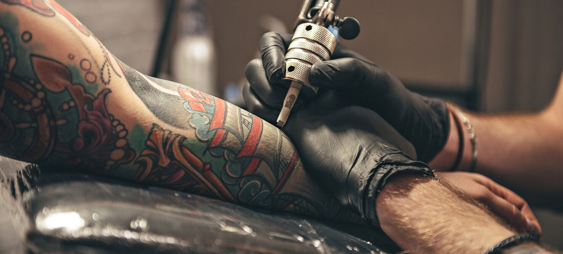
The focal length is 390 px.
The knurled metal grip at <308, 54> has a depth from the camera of thirty centimetres.
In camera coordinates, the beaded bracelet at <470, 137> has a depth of forty-four centimetres.
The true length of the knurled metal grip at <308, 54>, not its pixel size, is five centimetres.
